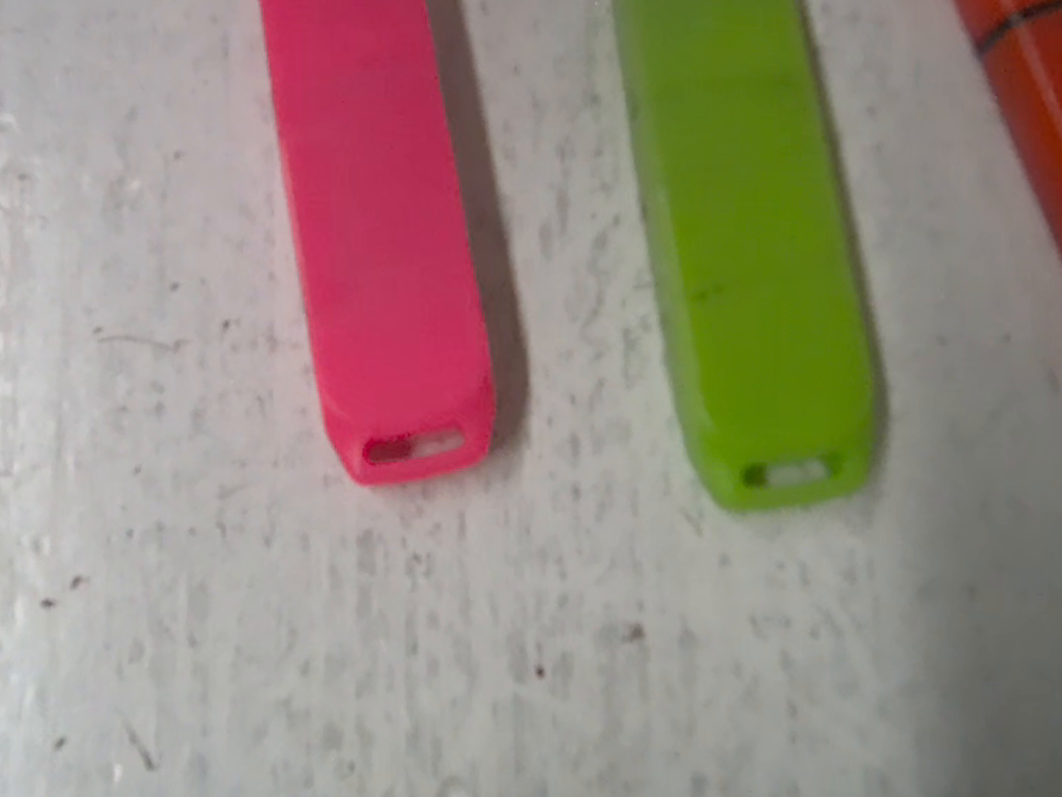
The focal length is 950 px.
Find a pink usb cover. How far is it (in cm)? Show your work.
Pixel: (368, 162)
Endpoints: (291, 217), (458, 186)
Span in the image = sqrt((458 - 291)^2 + (217 - 186)^2) = 170 px
Physical span ≈ 1.7 cm
Depth = focal length * physical span / span in the image = 950 * 1.7 / 170 = 9.5 cm
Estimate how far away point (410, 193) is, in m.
0.097
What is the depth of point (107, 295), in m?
0.106
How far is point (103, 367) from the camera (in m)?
0.105
